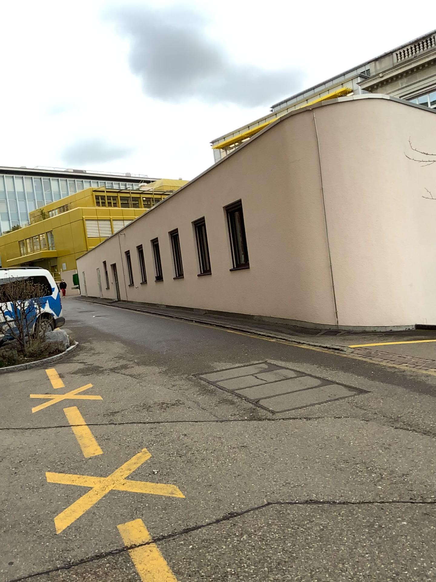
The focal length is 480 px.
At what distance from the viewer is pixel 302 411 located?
460 centimetres

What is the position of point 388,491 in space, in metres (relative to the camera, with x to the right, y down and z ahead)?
(1.04, 1.26, 2.94)

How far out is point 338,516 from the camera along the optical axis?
2.70 metres

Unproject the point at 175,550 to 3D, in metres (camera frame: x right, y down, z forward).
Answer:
(-0.22, 1.38, 2.51)

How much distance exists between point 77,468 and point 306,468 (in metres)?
1.74

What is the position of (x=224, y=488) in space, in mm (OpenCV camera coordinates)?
(51, 1332, 3152)

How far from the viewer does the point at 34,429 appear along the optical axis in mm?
4645

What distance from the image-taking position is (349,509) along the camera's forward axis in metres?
2.76

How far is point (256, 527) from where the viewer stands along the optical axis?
266 centimetres

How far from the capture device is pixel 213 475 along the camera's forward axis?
3369 mm

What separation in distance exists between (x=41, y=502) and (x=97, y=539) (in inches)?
28.7

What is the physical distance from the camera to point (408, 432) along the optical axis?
12.6 ft

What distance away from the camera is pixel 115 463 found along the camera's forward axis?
3750mm

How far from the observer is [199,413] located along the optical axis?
188 inches
